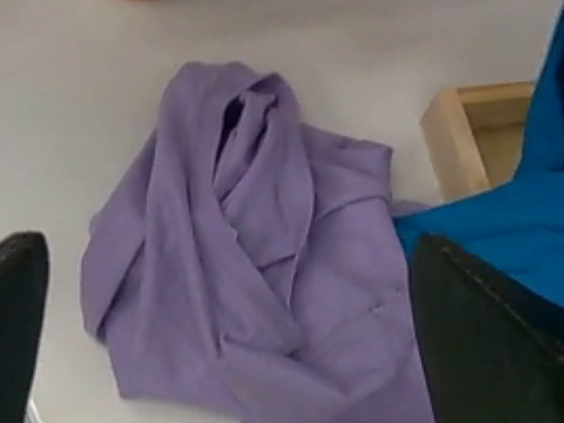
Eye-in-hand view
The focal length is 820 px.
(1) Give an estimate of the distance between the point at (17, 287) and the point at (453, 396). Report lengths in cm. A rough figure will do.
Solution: about 7 cm
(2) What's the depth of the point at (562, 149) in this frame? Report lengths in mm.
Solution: about 544 mm
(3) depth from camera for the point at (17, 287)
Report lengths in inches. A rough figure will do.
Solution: about 5 in
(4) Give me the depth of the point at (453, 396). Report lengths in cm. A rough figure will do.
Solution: about 13 cm
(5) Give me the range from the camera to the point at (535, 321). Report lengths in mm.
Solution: about 102 mm
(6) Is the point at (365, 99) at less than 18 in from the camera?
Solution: nope
